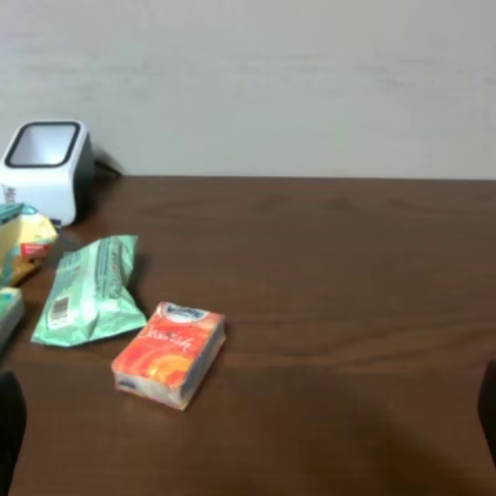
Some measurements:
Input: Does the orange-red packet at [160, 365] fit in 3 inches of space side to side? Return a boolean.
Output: True
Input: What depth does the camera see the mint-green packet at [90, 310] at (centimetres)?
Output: 32.8 centimetres.
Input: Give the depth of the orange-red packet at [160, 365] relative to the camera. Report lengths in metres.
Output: 0.284 metres.
